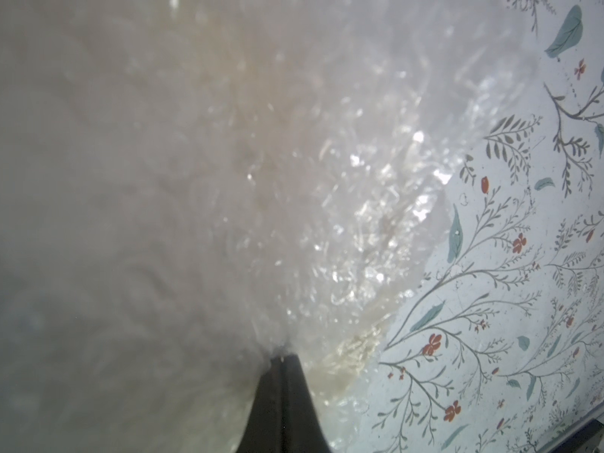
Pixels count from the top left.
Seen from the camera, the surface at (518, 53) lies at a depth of 5.0 inches.
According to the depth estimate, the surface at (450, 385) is 7.0 inches from the camera.
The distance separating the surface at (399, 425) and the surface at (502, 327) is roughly 3.8 inches.
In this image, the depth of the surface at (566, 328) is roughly 8.9 inches.
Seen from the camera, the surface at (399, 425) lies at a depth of 6.5 inches.
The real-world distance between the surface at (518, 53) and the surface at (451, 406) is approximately 8.1 inches.
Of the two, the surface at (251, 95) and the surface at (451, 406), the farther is the surface at (451, 406).
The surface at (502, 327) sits 7.3 inches from the camera.
